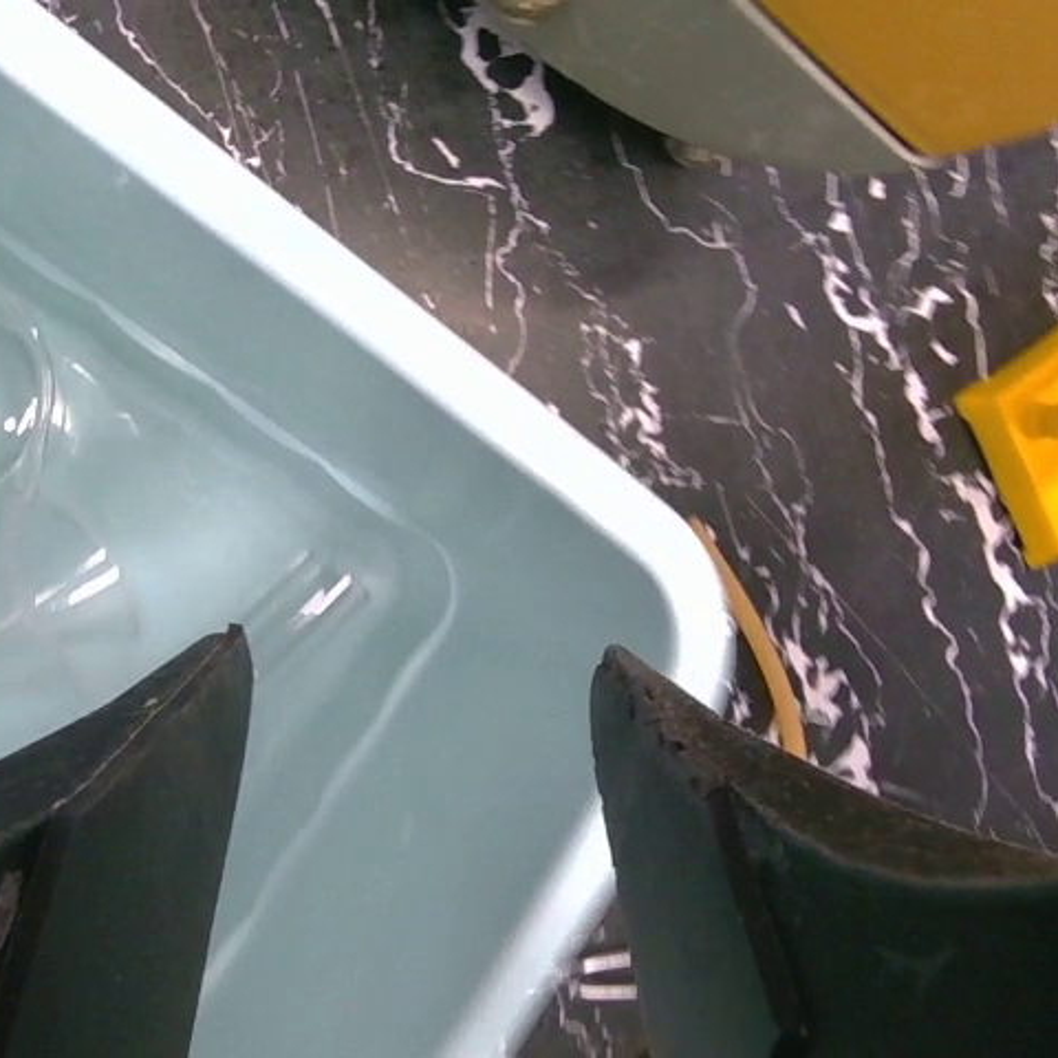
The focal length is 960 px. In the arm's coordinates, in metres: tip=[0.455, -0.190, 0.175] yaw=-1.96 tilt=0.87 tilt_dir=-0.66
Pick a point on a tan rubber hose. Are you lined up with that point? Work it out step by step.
Tan rubber hose: at (779, 684)
Spot straight below the gripper: (271, 570)
Gap right in the picture ≈ 0.185 m
Gap up in the picture ≈ -0.045 m
Picture right, in the arm's axes = (cos(yaw), sin(yaw)) = (cos(-1.96), sin(-1.96)) = (-0.379, -0.925)
Picture up, in the arm's axes = (-sin(yaw), cos(yaw)) = (0.925, -0.379)
Move = gap right × picture right + gap up × picture up = 0.185 × (-0.379, -0.925) + (-0.045) × (0.925, -0.379) = (-0.112, -0.154) m
Goal = tip + move = (0.455, -0.190) + (-0.112, -0.154) = (0.343, -0.344) m
Distance to move = √((-0.112)² + (-0.154)²) = 0.190 m
Lined up (within 0.02 m)? 0.190 ≥ 0.02, so no
